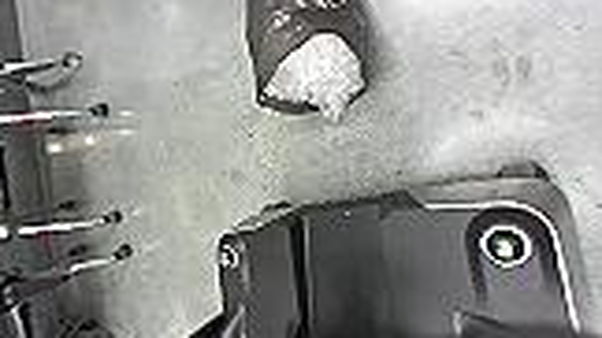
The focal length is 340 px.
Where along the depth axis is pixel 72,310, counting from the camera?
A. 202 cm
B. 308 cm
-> A
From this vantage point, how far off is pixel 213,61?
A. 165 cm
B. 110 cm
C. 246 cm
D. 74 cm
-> B
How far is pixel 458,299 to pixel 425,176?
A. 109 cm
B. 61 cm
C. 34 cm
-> C
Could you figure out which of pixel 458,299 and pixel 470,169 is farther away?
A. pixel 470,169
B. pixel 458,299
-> A
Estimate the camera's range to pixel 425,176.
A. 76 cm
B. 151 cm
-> A
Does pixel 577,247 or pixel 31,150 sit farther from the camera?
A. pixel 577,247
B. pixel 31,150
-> B
